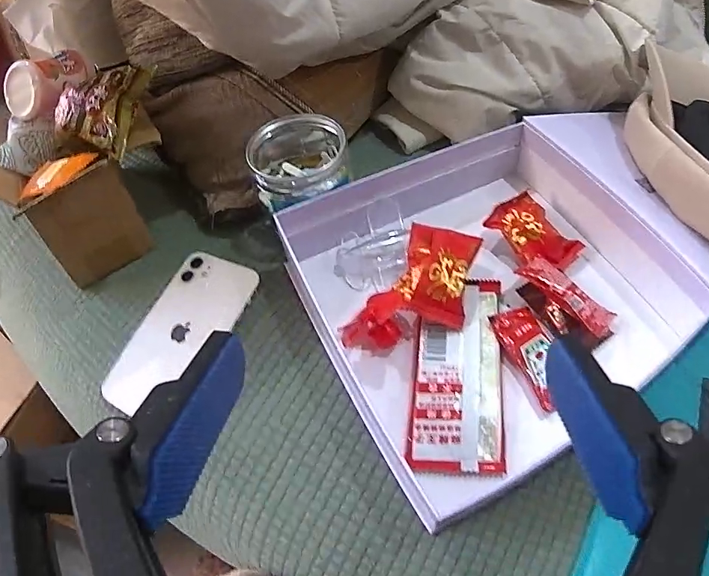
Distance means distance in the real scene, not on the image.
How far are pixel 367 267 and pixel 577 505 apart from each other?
224 millimetres

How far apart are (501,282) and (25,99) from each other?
1.318 feet

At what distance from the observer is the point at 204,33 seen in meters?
0.286

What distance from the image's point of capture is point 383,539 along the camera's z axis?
0.239 metres

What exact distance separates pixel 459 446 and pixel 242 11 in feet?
1.028

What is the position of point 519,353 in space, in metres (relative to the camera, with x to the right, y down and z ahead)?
(0.105, 0.045, 0.283)

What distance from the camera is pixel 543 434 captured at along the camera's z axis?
0.260m

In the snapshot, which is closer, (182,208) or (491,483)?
(491,483)

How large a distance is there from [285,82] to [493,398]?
0.310 meters

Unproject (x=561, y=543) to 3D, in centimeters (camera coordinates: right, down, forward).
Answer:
(11.4, 15.7, 22.2)

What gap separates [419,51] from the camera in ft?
1.276

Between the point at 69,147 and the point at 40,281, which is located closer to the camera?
the point at 69,147

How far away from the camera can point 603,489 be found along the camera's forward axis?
77 mm

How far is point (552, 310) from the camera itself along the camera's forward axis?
11.59 inches

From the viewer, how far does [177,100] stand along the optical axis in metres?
0.373

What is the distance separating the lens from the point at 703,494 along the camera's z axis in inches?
2.11

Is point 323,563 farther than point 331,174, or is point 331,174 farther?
point 331,174

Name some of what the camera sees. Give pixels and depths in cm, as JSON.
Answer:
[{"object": "sofa", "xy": [276, 444], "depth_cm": 27.8}, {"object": "phone", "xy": [189, 319], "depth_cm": 32.9}]
